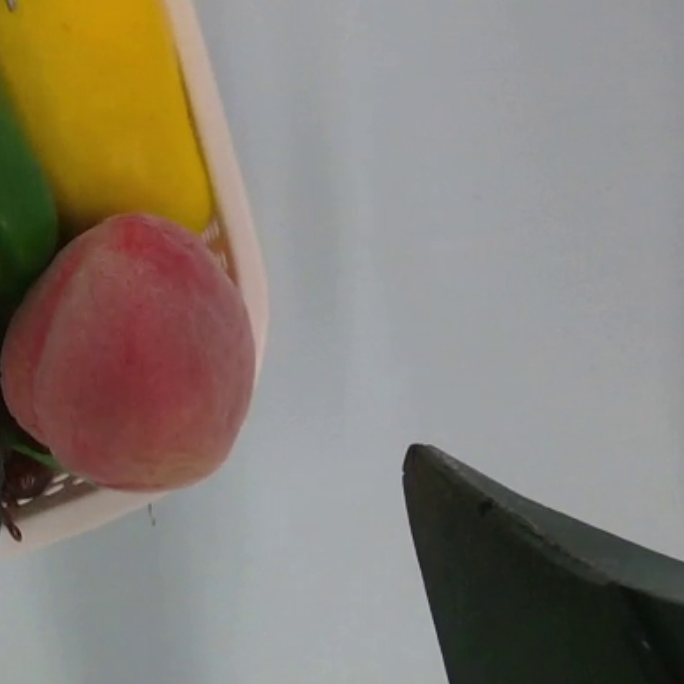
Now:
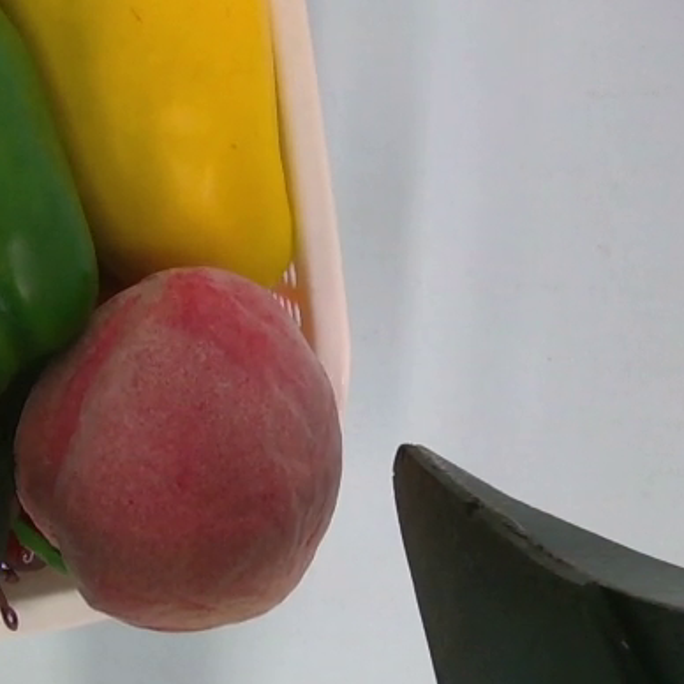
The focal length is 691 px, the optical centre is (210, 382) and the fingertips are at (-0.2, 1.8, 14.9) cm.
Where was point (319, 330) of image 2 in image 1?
[240, 272]
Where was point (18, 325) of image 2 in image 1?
[3, 248]
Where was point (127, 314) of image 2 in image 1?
[82, 248]
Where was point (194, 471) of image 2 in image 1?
[138, 352]
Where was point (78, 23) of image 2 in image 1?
[24, 36]
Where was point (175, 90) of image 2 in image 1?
[101, 82]
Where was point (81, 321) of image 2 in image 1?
[48, 256]
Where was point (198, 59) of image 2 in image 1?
[116, 57]
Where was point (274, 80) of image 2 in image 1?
[178, 73]
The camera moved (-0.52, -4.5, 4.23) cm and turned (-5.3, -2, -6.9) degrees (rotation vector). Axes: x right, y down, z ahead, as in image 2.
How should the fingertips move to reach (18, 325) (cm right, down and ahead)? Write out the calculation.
Match in image 1: (3, 248)
Lens distortion: small
Without the rotation = (3, 248) rotated by (5.3, 2, 6.9) degrees = (46, 159)
Disparity in y = 159 - 325 = -166 px
Pixels from centre = 159 - 382 = -223 px
Depth = (focal length · move down - pixels from centre · move ahead) / disparity = (691 · (-4.5) - (-223) · 4.23) / (-166) = (-3109.5 - (-943.29)) / (-166) = -2166.21 / (-166) = 13.0 cm
Right of the camera = (x - centre x) · depth / focal length = (18 - 210) · 13.0 / 691 = -3.6 cm
Down from the camera = (y - centre y) · depth / focal length = (325 - 382) · 13.0 / 691 = -1.1 cm
Offset = (right, down, depth) - fingertips = (-3.6, -1.1, 13.0) - (-0.2, 1.8, 14.9) = (-3.4, -2.9, -1.9) cm
Would the fingertips close on that exact spot? no
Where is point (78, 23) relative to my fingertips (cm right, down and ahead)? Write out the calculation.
Match in image 1: (24, 36)
Lens distortion: small
Without the rotation = (24, 36) rotated by (5.3, 2, 6.9) degrees = (89, -65)
Disparity in y = -65 - 23 = -88 px
Pixels from centre = -65 - 382 = -447 px
Depth = (focal length · move down - pixels from centre · move ahead) / disparity = (691 · (-4.5) - (-447) · 4.23) / (-88) = (-3109.5 - (-1890.81)) / (-88) = -1218.69 / (-88) = 13.8 cm
Right of the camera = (x - centre x) · depth / focal length = (78 - 210) · 13.8 / 691 = -2.6 cm
Down from the camera = (y - centre y) · depth / focal length = (23 - 382) · 13.8 / 691 = -7.2 cm
Offset = (right, down, depth) - fingertips = (-2.6, -7.2, 13.8) - (-0.2, 1.8, 14.9) = (-2.4, -9.0, -1.1) cm
Would the fingertips close on that exact spot? no
